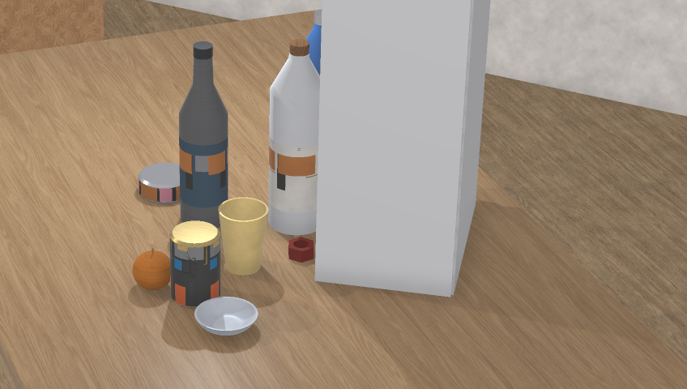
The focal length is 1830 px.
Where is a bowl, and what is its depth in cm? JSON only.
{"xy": [226, 315], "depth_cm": 266.8}
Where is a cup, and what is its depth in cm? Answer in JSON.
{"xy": [243, 233], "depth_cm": 273.0}
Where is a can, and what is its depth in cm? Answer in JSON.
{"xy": [160, 182], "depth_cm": 295.2}
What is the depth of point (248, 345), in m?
2.608
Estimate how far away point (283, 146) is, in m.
2.816
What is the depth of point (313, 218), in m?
2.884
